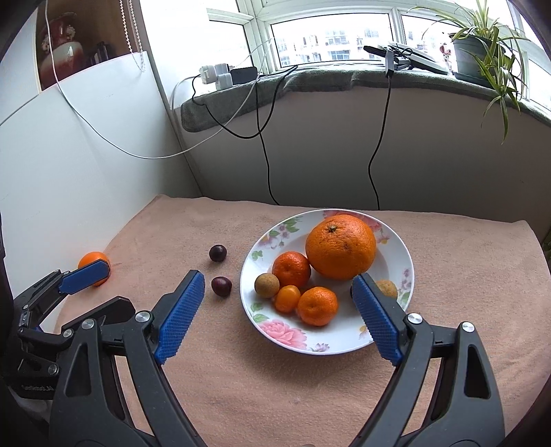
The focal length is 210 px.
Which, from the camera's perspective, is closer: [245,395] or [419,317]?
[419,317]

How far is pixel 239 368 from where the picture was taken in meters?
0.17

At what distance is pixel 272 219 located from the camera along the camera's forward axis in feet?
1.07

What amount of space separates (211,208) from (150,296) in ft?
0.64

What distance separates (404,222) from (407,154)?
16.1cm

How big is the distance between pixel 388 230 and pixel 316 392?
18.5cm

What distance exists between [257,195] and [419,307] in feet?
1.46

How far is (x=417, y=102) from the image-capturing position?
10.58 inches

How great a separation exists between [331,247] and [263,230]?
14.0cm

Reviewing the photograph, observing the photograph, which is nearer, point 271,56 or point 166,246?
point 166,246

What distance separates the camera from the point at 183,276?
0.892ft

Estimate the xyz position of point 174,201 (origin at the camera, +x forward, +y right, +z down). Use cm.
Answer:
(44.4, -23.5, -3.6)

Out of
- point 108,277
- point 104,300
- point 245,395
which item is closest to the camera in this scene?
point 245,395

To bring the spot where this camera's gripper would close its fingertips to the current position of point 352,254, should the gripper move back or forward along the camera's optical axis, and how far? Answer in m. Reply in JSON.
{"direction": "forward", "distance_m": 0.052}

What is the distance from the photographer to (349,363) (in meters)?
0.15

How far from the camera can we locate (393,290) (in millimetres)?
152

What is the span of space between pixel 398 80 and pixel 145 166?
574mm

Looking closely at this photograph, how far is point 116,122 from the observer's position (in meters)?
0.34

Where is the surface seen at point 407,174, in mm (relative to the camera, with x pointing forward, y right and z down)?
(357, 260, -84)

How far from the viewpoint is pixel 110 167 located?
352mm

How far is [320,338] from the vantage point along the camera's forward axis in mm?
158

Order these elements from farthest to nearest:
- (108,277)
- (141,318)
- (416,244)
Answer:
(108,277) → (416,244) → (141,318)

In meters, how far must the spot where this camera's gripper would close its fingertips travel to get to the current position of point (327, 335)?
0.09

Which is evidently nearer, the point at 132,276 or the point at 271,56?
the point at 132,276

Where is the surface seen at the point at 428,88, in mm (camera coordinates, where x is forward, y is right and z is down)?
(243, 261, -222)

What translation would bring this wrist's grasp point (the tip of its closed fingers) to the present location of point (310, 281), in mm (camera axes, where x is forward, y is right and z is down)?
(94, 36, 35)

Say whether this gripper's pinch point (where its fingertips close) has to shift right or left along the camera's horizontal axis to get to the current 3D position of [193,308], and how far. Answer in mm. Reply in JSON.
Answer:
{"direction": "left", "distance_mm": 44}
